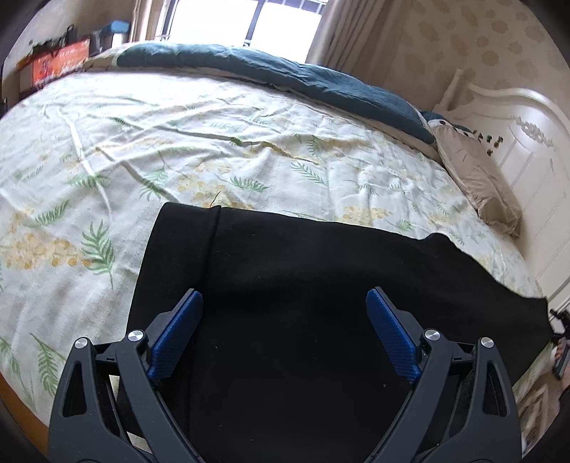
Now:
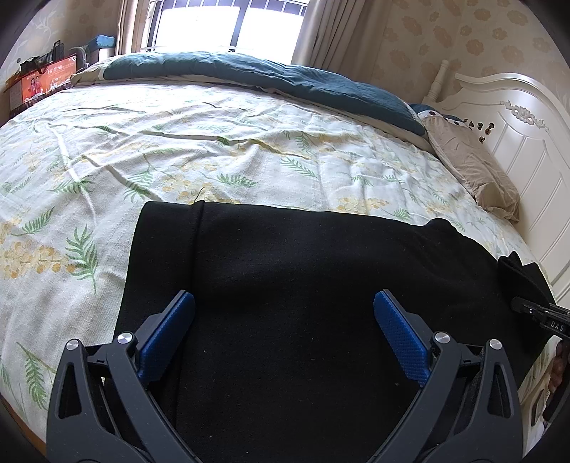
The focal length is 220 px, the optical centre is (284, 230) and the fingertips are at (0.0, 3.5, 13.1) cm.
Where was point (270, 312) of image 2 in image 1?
[278, 314]
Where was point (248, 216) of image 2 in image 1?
[260, 222]
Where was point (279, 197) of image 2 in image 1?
[289, 203]
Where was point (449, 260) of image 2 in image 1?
[444, 274]
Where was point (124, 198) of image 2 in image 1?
[140, 196]
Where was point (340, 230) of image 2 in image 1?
[344, 241]
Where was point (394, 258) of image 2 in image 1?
[392, 269]
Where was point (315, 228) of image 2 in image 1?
[321, 237]
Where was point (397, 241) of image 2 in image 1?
[396, 254]
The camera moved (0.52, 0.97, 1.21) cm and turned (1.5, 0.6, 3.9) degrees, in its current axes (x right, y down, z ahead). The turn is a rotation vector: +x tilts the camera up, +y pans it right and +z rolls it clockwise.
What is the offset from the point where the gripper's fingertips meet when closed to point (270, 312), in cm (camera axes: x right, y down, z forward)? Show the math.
Same point in image 1: (278, 314)
Lens distortion: small
Corrected for the turn = (278, 314) rotated by (-1.5, -0.6, -3.9) degrees = (282, 321)
Parallax in x = 282 - 270 = 12 px
Pixels from centre = 282 - 284 = -2 px
Depth = (focal length * move right - pixels from centre * move ahead) / parallax = (220 * 0.52 - (-2) * 1.21) / 12 = (114.4 - (-2.42)) / 12 = 116.82 / 12 = 9.7 cm
Right of the camera ~ -0.6 cm
Down from the camera ~ 3.8 cm
From the fingertips = (right, down, depth) - fingertips = (-0.6, 3.8, 9.7) - (0.0, 3.5, 13.1) = (-0.6, 0.3, -3.4) cm
Would the fingertips close on that exact spot? maybe
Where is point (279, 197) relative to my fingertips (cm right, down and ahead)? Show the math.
Same point in image 1: (289, 203)
Lens distortion: small
Corrected for the turn = (289, 203) rotated by (-1.5, -0.6, -3.9) degrees = (285, 209)
Parallax in y = 209 - 197 = 12 px
Pixels from centre = 209 - 230 = -21 px
Depth = (focal length * move down - pixels from centre * move ahead) / parallax = (220 * 0.97 - (-21) * 1.21) / 12 = (213.4 - (-25.41)) / 12 = 238.81 / 12 = 19.9 cm
Right of the camera = (x - centre x) * depth / focal length = (279 - 284) * 19.9 / 220 = -0.5 cm
Down from the camera = (y - centre y) * depth / focal length = (197 - 230) * 19.9 / 220 = -3.0 cm
From the fingertips = (right, down, depth) - fingertips = (-0.5, -3.0, 19.9) - (0.0, 3.5, 13.1) = (-0.5, -6.5, 6.8) cm
Would the fingertips close on that exact spot? no
